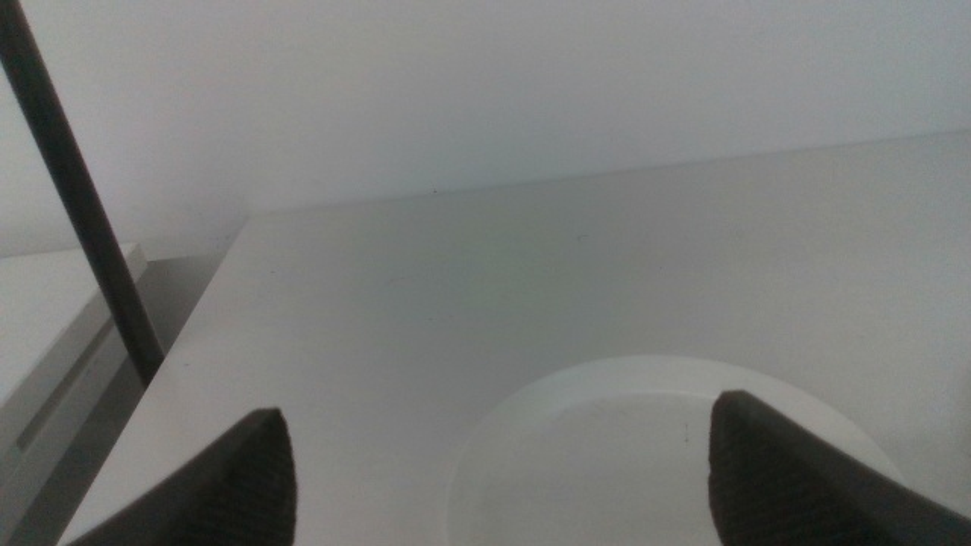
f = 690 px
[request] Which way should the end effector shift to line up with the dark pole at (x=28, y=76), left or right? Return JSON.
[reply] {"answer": "left"}
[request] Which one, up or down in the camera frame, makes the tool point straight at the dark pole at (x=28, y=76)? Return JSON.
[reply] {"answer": "up"}
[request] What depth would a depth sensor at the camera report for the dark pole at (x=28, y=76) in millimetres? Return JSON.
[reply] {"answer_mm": 359}
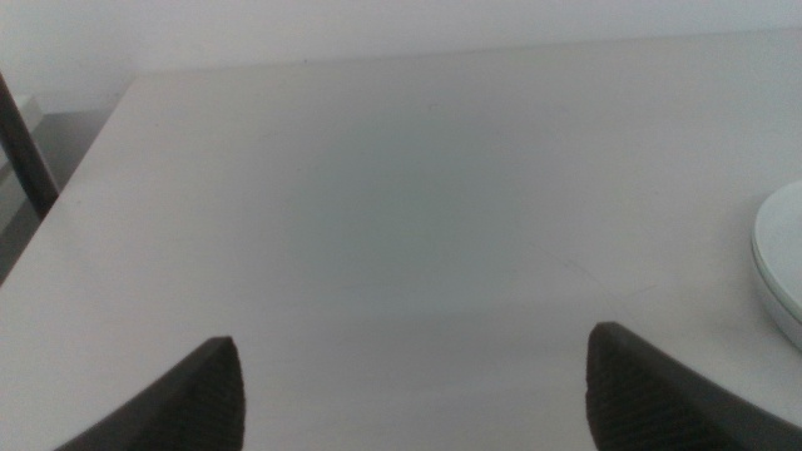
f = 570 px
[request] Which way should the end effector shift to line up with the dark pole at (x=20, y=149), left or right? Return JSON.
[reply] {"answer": "left"}
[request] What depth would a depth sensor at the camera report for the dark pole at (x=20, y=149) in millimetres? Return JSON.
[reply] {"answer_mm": 406}
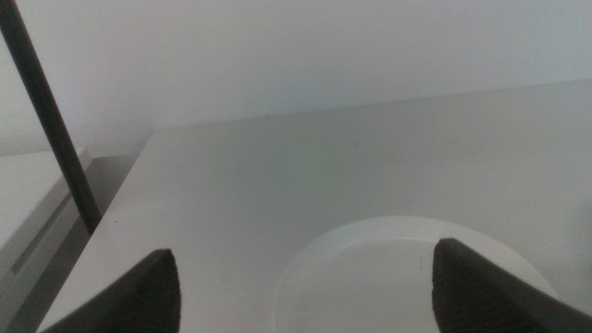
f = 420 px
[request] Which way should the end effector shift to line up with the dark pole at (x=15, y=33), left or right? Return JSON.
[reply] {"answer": "left"}
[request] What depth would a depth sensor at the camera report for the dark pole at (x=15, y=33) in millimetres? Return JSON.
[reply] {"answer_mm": 356}
